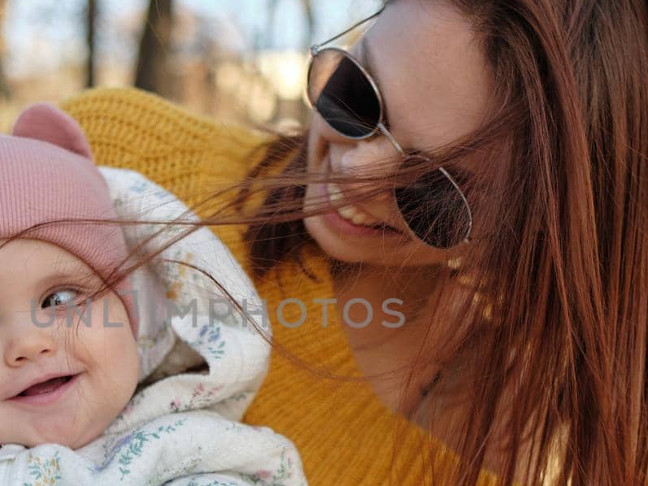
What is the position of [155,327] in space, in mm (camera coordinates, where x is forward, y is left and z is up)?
(1591, 279, -139)

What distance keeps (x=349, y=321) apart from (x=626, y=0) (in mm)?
714

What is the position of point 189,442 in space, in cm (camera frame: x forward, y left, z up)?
(136, 19, -29)

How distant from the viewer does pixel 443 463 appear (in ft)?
5.33

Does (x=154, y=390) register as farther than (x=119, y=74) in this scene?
No

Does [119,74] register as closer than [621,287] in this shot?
No

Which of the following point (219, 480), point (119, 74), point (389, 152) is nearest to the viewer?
point (219, 480)

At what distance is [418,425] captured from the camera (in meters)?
1.70

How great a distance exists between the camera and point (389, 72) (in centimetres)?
163

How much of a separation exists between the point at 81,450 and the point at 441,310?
628 millimetres

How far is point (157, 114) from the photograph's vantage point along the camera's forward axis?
210cm

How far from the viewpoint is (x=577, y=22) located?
1.60m

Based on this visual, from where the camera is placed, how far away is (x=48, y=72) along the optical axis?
24516 mm

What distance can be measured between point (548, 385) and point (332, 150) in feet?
1.73

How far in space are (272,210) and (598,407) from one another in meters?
0.60

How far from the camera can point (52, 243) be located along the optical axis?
4.55ft

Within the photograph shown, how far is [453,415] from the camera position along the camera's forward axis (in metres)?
1.69

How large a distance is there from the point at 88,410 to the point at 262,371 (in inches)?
11.7

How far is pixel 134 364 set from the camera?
1438 millimetres

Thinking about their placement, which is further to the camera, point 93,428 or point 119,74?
point 119,74

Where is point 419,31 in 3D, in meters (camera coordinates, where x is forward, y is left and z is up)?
(1.63, -0.15, 0.34)

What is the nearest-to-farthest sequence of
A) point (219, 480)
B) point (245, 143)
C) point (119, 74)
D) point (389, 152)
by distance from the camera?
1. point (219, 480)
2. point (389, 152)
3. point (245, 143)
4. point (119, 74)

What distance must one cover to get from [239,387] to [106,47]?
1777 centimetres
